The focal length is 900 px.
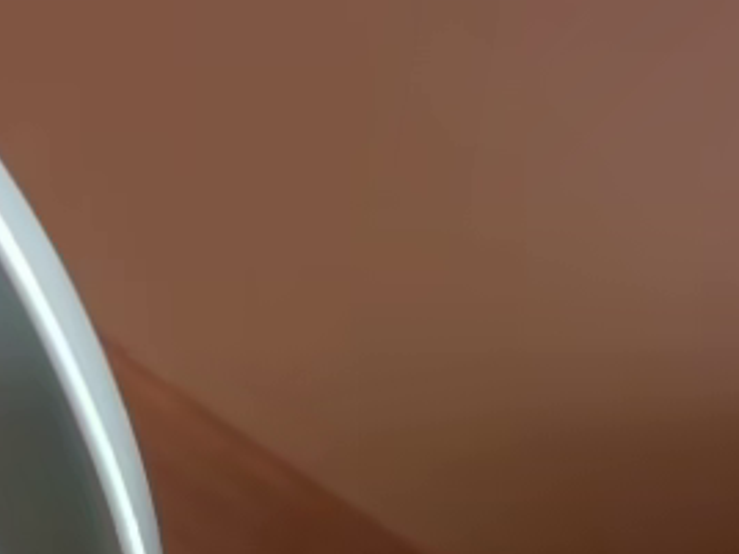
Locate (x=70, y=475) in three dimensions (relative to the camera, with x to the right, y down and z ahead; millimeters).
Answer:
(-34, 23, 99)

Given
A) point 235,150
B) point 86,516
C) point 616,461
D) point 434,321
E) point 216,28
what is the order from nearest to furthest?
1. point 86,516
2. point 216,28
3. point 235,150
4. point 434,321
5. point 616,461

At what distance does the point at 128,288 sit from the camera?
1.756 ft

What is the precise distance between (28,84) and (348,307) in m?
0.24

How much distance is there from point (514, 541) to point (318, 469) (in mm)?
196

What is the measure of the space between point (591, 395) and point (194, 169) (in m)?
0.32

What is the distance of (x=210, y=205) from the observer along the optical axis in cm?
49.2

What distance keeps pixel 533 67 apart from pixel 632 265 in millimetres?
155

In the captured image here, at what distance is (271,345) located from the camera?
584 mm

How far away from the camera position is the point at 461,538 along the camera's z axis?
78.2cm

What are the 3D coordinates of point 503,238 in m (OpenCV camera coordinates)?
(0.070, -0.021, 0.526)

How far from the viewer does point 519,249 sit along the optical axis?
534 mm

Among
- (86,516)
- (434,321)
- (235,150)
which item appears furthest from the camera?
(434,321)

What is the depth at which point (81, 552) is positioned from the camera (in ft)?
0.33

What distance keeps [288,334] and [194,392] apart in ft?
0.30

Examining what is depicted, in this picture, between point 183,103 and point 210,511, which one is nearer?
point 183,103

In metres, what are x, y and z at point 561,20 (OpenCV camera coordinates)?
(0.081, -0.113, 0.429)

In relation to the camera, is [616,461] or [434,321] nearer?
[434,321]

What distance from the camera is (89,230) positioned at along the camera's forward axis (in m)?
0.50

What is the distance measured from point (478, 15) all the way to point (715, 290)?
241 millimetres

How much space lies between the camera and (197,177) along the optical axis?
1.562 feet

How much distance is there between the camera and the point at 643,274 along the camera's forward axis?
1.816 ft

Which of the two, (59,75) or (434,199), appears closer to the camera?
(59,75)
